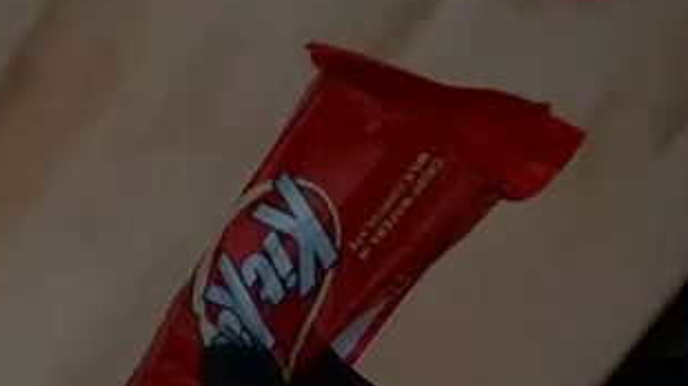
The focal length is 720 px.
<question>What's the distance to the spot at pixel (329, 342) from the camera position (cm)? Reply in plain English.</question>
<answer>From where the picture was taken, the spot at pixel (329, 342) is about 10.0 cm away.</answer>
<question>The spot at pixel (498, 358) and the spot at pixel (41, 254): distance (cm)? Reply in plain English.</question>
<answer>From the spot at pixel (498, 358) to the spot at pixel (41, 254) it is 23.6 cm.</answer>
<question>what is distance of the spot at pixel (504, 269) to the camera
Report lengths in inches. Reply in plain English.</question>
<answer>Along the camera's viewing axis, the spot at pixel (504, 269) is 14.8 in out.</answer>
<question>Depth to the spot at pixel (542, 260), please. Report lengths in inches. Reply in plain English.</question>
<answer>From the lens, the spot at pixel (542, 260) is about 15.0 in away.</answer>
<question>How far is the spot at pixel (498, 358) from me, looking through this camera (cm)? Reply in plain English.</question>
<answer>The estimated depth of the spot at pixel (498, 358) from the camera is 38.4 cm.</answer>
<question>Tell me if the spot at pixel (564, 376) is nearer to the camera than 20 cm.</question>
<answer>Nope.</answer>
